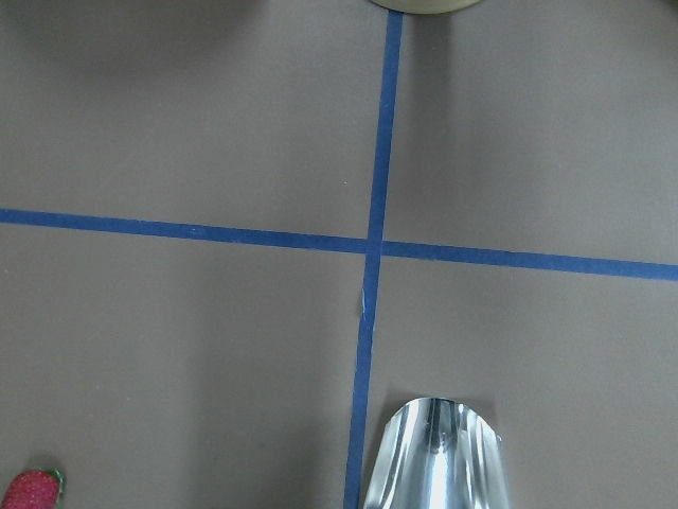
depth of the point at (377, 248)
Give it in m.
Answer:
0.325 metres
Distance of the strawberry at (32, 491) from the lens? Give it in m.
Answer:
0.317 metres
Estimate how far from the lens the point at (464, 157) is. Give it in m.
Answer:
0.322 metres
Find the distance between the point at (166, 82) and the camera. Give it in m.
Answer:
0.338 metres
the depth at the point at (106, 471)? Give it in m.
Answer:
0.335 metres
